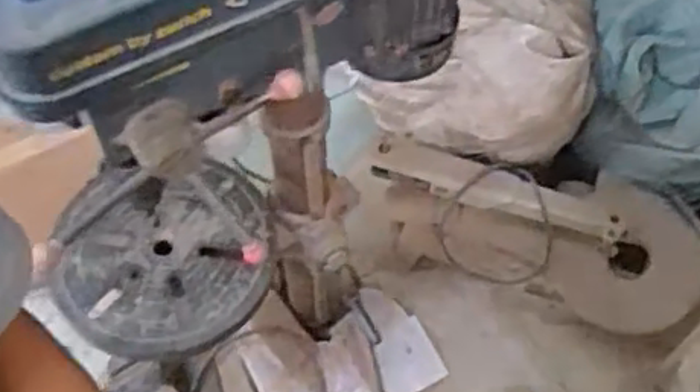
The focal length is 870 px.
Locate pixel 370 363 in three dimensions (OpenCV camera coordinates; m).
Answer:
(0.034, 0.278, 1.440)

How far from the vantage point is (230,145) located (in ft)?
3.261

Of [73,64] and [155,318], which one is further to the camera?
[155,318]

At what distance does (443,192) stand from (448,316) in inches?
9.83

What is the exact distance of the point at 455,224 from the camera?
4.715 ft

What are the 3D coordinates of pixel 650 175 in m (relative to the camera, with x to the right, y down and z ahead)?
(0.519, -0.035, 1.485)

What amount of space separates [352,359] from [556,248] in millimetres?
397

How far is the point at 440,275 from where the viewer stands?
1.598 m

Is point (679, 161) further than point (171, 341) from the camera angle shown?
Yes

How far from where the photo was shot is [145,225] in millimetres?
1104

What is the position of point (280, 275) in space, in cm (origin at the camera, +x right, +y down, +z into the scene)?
(-10.9, 12.6, 137.6)

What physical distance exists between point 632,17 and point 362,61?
659 millimetres

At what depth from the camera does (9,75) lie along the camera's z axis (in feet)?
2.157

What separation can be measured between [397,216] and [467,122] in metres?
0.202

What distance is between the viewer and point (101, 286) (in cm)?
106.0

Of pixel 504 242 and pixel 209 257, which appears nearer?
pixel 209 257

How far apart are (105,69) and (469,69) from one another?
82.8cm

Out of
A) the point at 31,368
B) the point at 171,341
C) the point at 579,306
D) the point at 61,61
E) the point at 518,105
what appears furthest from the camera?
the point at 579,306

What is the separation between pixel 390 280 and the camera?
1590mm

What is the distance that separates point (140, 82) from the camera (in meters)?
0.743

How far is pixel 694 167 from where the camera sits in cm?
143.6

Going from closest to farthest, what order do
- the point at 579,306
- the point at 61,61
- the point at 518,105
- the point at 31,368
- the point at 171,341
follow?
1. the point at 31,368
2. the point at 61,61
3. the point at 171,341
4. the point at 518,105
5. the point at 579,306

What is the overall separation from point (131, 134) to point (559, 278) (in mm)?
910
